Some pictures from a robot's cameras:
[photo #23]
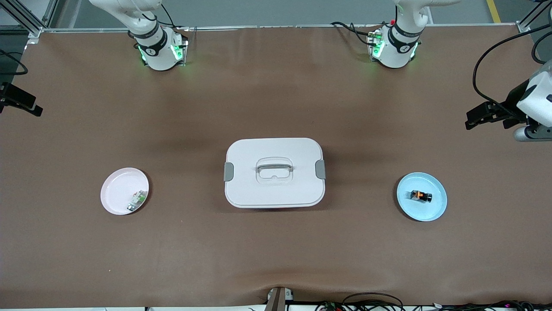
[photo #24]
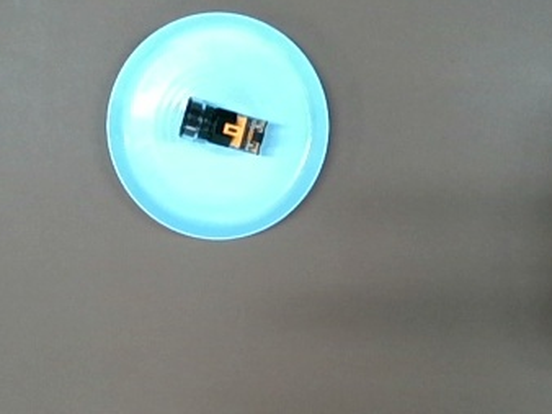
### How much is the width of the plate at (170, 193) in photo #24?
Approximately 18.6 cm

